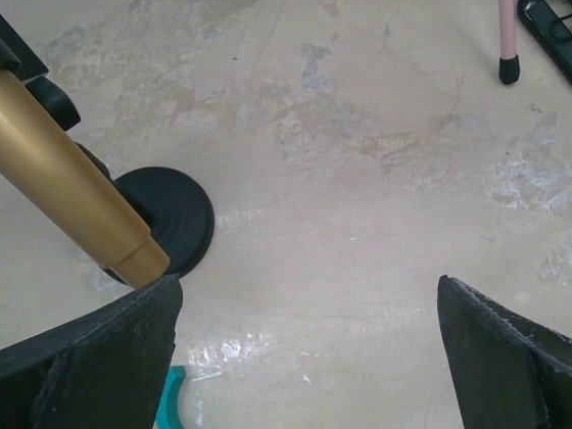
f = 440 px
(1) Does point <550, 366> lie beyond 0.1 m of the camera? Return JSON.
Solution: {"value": false}
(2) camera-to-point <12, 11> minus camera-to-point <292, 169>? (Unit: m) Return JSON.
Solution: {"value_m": 0.091}
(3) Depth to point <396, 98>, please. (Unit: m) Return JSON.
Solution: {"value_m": 0.429}
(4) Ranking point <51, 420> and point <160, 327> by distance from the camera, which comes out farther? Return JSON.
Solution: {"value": "point <160, 327>"}
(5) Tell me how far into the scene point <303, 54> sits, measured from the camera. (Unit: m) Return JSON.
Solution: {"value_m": 0.456}
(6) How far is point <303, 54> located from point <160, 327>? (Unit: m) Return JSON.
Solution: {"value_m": 0.383}
